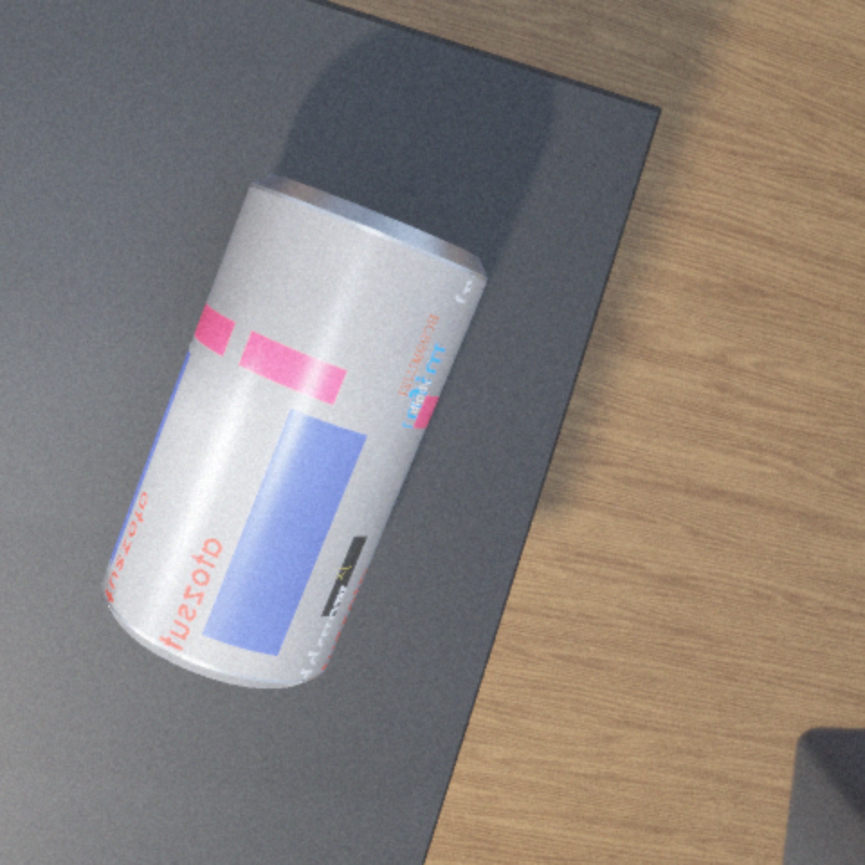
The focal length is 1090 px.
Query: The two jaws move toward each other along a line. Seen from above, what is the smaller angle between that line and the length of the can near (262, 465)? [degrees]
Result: Around 68°.
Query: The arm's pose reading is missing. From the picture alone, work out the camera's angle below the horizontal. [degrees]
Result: Around 70°.
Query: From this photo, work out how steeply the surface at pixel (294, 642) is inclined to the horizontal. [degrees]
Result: Around 27°.
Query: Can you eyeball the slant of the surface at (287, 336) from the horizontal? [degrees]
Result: Around 28°.
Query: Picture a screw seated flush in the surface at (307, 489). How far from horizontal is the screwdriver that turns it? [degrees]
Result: Around 87°.
